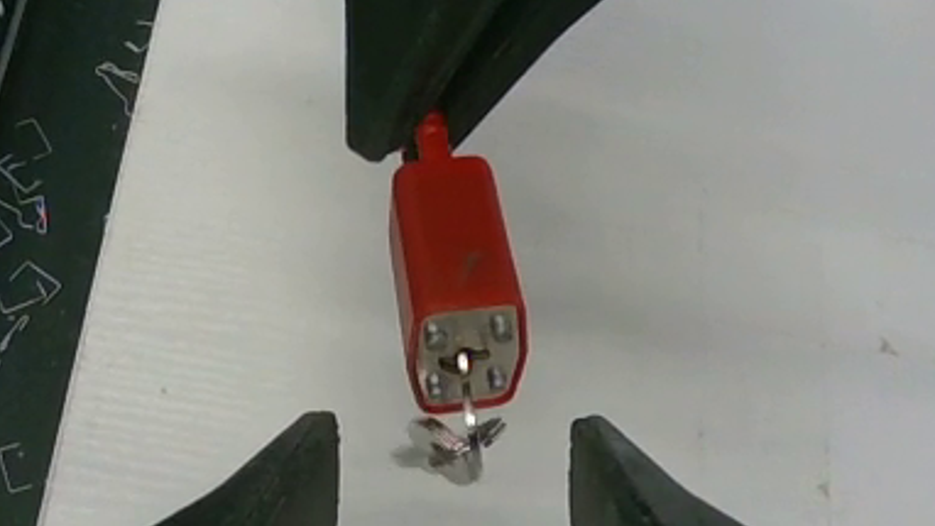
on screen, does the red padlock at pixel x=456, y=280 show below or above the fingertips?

above

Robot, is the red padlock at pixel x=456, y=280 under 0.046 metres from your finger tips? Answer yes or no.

yes

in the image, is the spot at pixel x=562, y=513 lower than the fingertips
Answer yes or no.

yes

